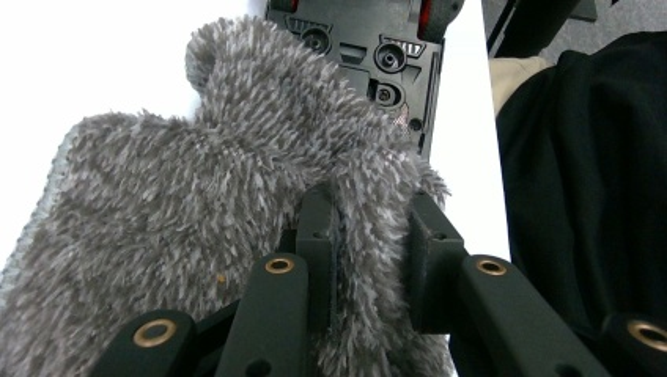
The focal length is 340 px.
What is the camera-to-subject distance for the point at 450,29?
0.604 feet

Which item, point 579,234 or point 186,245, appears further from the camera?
point 579,234

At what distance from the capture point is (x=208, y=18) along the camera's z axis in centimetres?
16.7

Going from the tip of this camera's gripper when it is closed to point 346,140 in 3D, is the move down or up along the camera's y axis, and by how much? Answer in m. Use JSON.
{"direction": "up", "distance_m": 0.020}

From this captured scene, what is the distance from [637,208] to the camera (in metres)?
0.207

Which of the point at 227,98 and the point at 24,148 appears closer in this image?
the point at 227,98

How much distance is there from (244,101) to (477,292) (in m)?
0.072

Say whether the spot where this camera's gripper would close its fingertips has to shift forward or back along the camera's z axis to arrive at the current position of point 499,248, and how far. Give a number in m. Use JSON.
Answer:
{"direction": "forward", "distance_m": 0.034}

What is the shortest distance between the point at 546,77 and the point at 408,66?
0.245 meters

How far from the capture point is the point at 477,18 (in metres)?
0.189

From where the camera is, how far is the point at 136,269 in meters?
0.082

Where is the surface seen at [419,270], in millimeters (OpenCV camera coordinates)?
(19, 18, 74)

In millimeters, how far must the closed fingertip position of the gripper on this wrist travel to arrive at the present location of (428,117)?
38

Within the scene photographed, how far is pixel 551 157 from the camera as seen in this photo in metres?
0.242

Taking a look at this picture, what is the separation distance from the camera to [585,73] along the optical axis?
26.7cm

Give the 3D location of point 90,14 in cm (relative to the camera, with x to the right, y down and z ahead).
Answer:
(-11.4, -8.2, 15.9)

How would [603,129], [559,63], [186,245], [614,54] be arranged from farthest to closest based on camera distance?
[559,63]
[614,54]
[603,129]
[186,245]

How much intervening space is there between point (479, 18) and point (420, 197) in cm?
15.2

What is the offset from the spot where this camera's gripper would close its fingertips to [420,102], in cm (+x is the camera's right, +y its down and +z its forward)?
(2.0, -3.6, 0.1)

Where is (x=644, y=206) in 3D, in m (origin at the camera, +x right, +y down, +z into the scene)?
(0.188, 0.011, 0.205)

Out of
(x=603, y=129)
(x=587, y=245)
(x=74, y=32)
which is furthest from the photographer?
(x=603, y=129)

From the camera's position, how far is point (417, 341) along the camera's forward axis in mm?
76

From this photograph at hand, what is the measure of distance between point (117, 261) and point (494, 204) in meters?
0.145

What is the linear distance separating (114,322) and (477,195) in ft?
0.464

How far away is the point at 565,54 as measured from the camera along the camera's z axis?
0.337 metres

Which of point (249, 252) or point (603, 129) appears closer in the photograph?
point (249, 252)

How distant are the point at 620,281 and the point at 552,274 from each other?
36 mm
